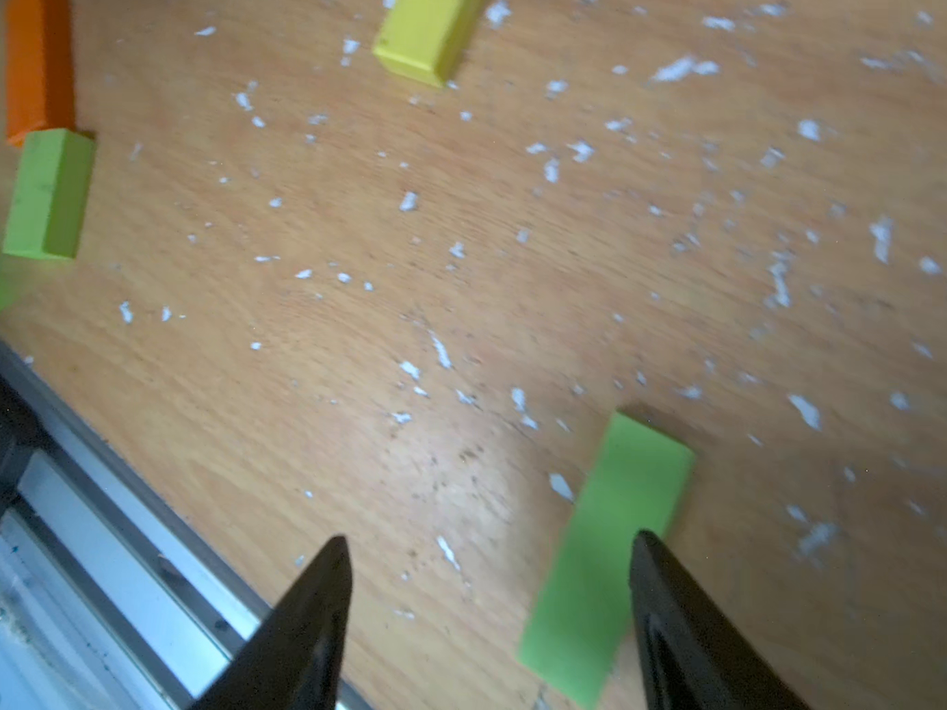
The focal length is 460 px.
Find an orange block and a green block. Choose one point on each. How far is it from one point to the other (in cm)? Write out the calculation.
Orange block: at (41, 83), depth ≈ 24.1 cm
Green block: at (50, 196), depth ≈ 22.6 cm
Offset in the image plane ≈ 6.1 cm
Depth offset = 24.1 − 22.6 = 1.5 cm
Distance = √(offset in the image plane² + depth offset²) = √(6.1² + 1.5²) = 6.3 cm
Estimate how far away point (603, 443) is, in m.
0.138
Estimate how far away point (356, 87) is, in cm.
19.8
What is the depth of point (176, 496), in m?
0.197
